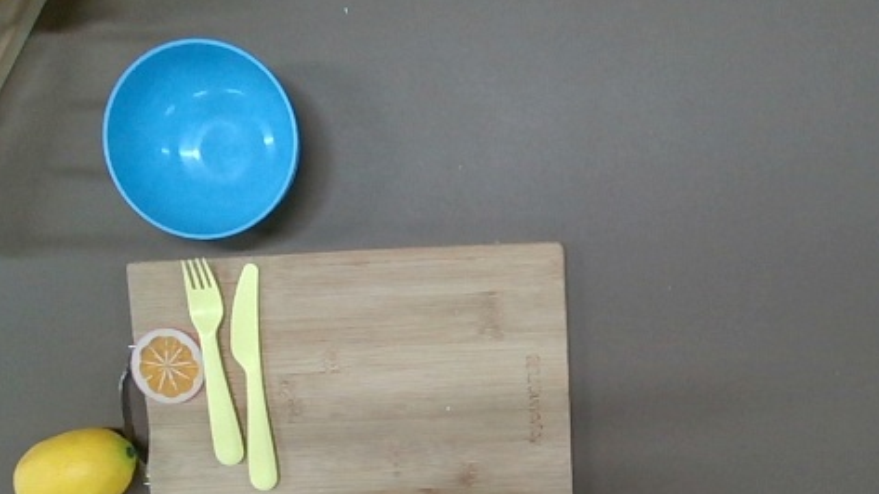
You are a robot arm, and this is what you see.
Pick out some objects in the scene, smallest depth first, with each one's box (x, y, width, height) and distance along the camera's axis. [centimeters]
blue bowl: [102, 39, 197, 201]; 53.2 cm
yellow fork: [182, 258, 61, 206]; 53.8 cm
yellow knife: [230, 264, 49, 226]; 54.1 cm
orange slice: [130, 329, 73, 74]; 54.5 cm

